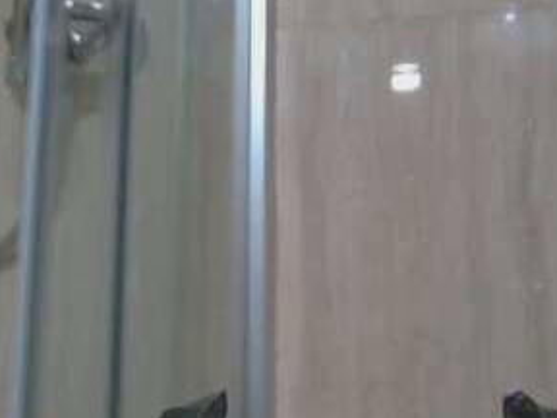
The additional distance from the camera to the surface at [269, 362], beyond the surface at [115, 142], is 14.5in.
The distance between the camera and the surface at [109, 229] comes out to 17.5in.
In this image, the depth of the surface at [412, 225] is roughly 32.9in.
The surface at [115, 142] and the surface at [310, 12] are 21.2in apart.
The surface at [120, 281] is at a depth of 17.9in.
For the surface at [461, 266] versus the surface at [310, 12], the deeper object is the surface at [310, 12].
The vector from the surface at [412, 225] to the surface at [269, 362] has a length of 9.3in.
